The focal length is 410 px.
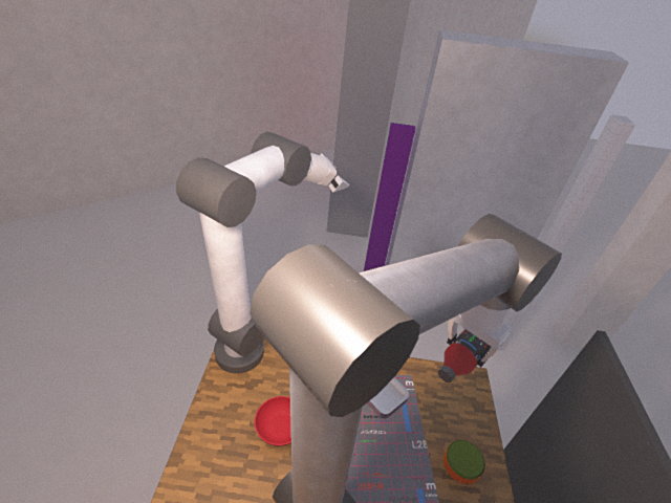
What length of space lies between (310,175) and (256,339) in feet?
1.409

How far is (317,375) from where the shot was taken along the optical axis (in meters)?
0.320

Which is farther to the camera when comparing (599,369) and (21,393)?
(21,393)

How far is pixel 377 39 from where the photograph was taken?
215.7 centimetres

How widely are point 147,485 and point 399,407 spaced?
1.226 metres

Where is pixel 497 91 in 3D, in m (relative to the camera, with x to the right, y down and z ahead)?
(0.696, -0.687, 1.760)

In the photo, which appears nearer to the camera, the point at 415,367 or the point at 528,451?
the point at 415,367

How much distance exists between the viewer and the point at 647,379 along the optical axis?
2.252 metres

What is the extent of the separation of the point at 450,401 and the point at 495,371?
1315 millimetres

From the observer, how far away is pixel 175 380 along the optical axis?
198.8 centimetres

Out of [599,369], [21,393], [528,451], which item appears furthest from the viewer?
[21,393]

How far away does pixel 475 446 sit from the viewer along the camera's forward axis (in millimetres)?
924

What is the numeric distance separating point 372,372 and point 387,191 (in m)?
2.011

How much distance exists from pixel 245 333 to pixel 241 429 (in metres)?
0.216

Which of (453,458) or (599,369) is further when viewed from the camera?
(599,369)

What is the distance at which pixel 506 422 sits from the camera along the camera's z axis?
1980 millimetres

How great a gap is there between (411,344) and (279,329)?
0.119m

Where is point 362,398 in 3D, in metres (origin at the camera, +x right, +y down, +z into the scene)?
(0.024, 0.130, 0.362)

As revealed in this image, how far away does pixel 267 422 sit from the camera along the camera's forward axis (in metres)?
0.955

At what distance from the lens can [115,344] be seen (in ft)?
6.936

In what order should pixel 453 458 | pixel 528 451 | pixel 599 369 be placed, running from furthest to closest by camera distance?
pixel 528 451, pixel 599 369, pixel 453 458

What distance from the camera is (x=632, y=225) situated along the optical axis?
191.0 cm

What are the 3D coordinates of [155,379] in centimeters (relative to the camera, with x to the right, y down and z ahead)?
(-87.0, 62.1, 198.2)
